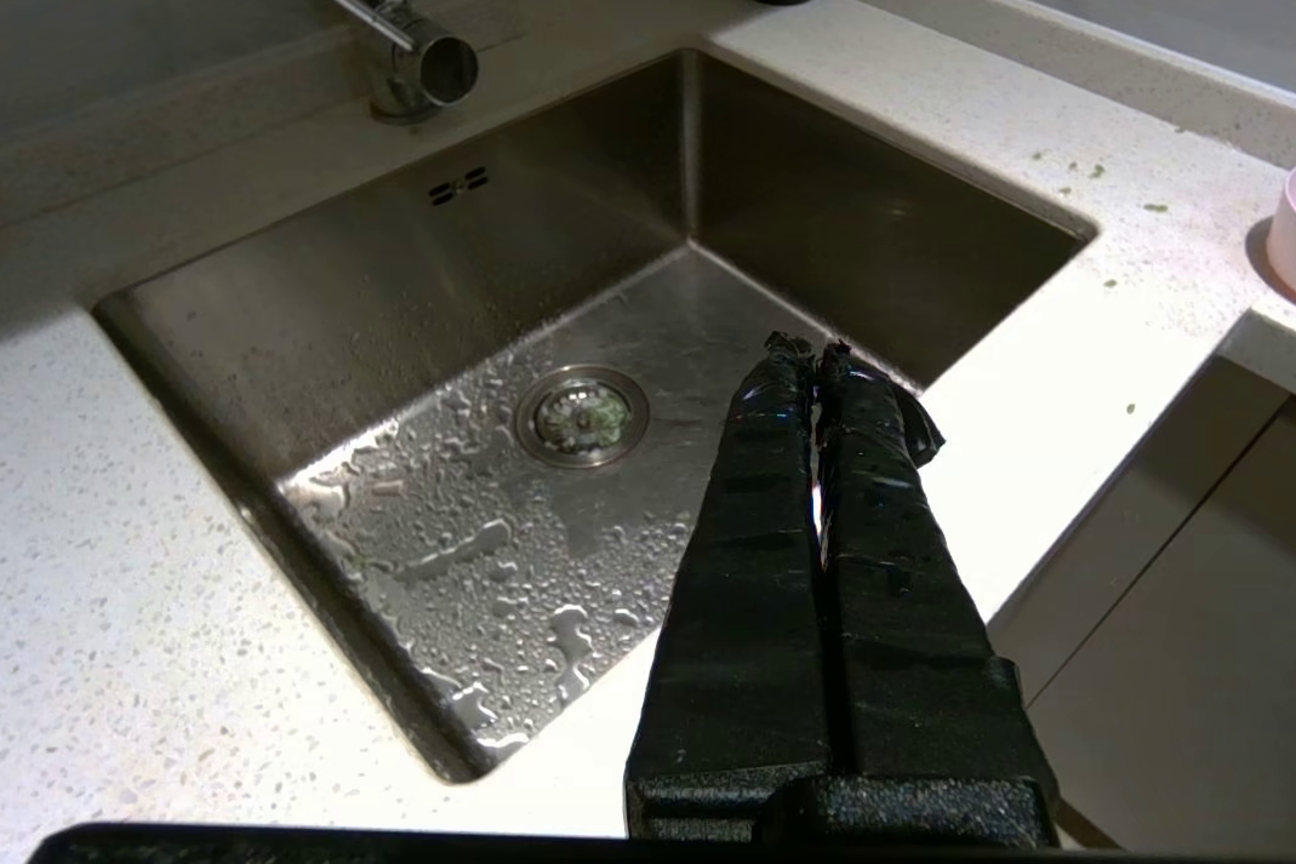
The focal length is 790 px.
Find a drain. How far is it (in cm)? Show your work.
Pixel: (580, 417)
Endpoints: (515, 416), (648, 416)
Size in pixels = 648 - 515 = 133 px
Real size ≈ 11.3 cm
Distance from the camera = focal length * real size / size in pixels = 790 * 11.3 / 133 = 67.1 cm
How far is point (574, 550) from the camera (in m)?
0.599
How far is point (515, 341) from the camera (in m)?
0.721
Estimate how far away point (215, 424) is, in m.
0.541
